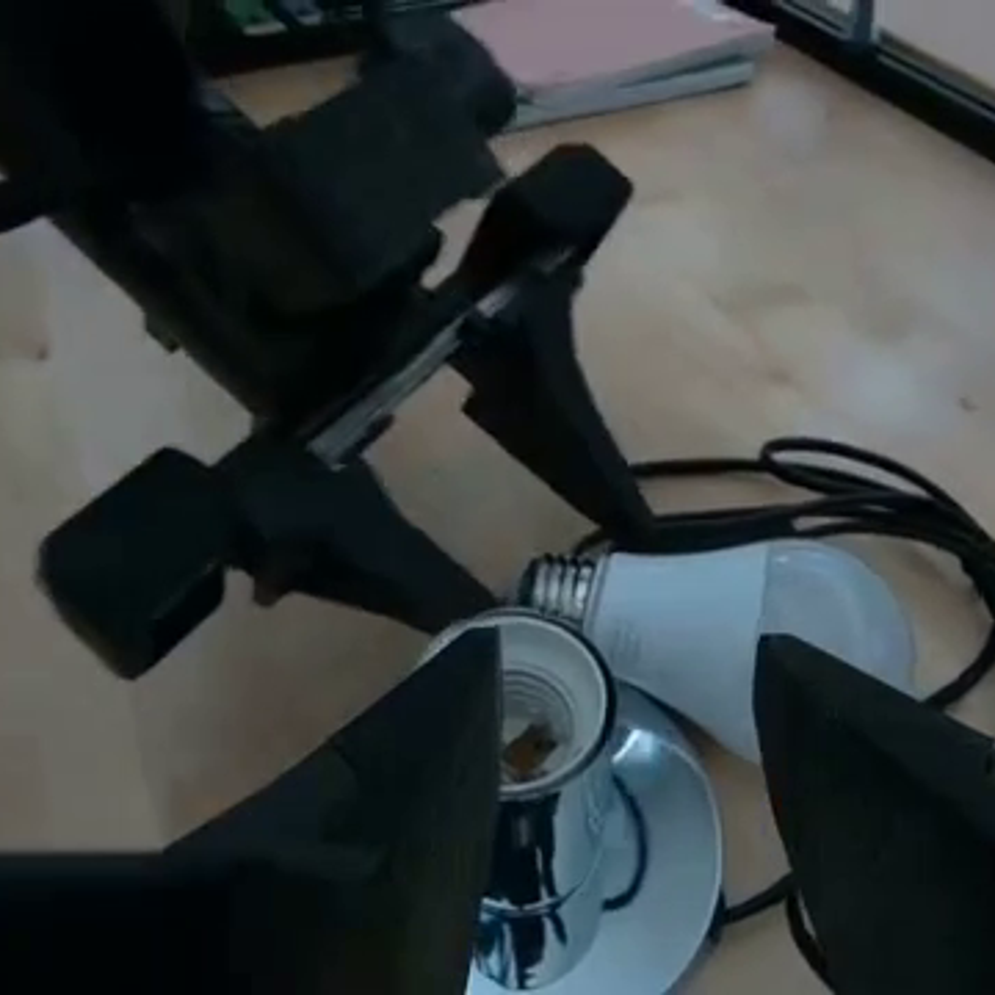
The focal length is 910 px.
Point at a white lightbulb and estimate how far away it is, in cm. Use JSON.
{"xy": [678, 612], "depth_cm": 21.8}
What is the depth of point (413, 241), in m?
0.179
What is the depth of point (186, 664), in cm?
26.7
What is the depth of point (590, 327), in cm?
38.0
